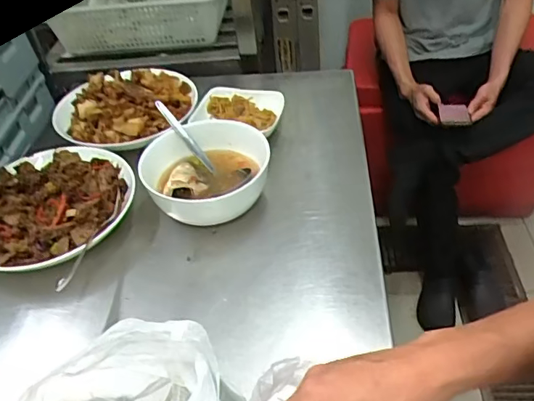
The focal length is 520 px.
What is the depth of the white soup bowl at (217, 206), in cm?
76.7
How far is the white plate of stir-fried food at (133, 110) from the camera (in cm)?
91.0
